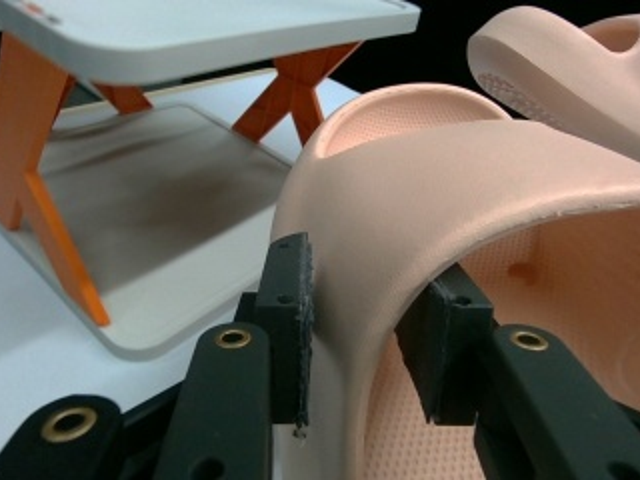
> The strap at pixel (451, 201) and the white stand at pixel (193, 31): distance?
around 13.3 centimeters
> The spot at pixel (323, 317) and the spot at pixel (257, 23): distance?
around 15.6 centimeters
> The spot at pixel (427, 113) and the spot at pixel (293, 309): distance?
around 13.4 centimeters
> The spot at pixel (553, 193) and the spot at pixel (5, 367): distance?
around 26.5 centimeters
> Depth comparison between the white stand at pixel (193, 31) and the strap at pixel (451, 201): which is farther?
the white stand
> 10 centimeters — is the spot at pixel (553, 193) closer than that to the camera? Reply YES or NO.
YES
